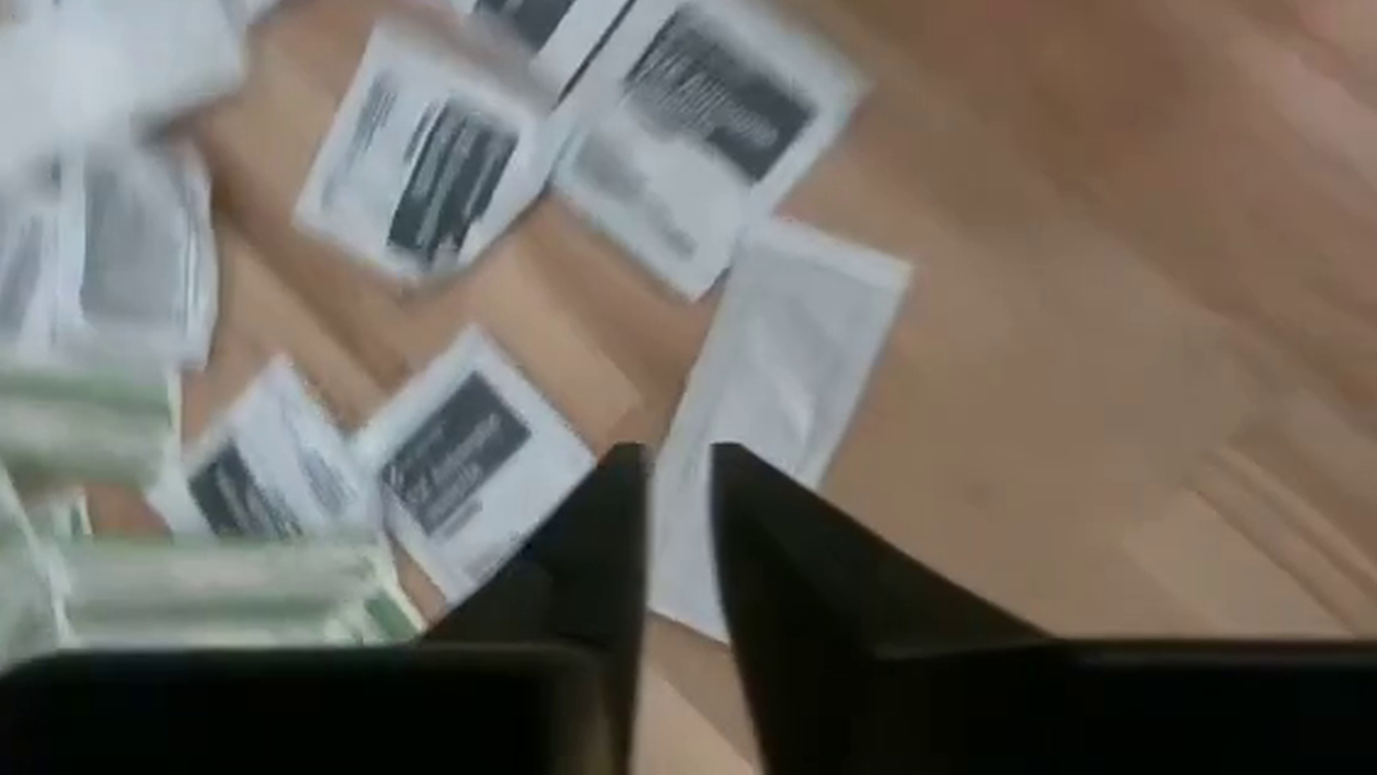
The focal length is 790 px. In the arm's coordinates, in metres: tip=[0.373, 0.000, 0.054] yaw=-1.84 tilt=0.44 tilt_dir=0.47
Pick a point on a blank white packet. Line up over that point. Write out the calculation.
Blank white packet: at (778, 396)
Spot straight below the gripper: (750, 416)
Gap right in the image ≈ 0.006 m
Gap up in the image ≈ 0.004 m
Image right, in the arm's axes = (cos(yaw), sin(yaw)) = (cos(-1.84), sin(-1.84)) = (-0.266, -0.964)
Image up, in the arm's axes = (-sin(yaw), cos(yaw)) = (0.964, -0.266)
Move = gap right × image right + gap up × image up = 0.006 × (-0.266, -0.964) + 0.004 × (0.964, -0.266) = (0.002, -0.007) m
Target = tip + move = (0.373, 0.000) + (0.002, -0.007) = (0.375, -0.007) m
Length of the move = √(0.002² + (-0.007)²) = 0.007 m
Already lined up (within 0.02 m)? 0.007 < 0.02, so yes
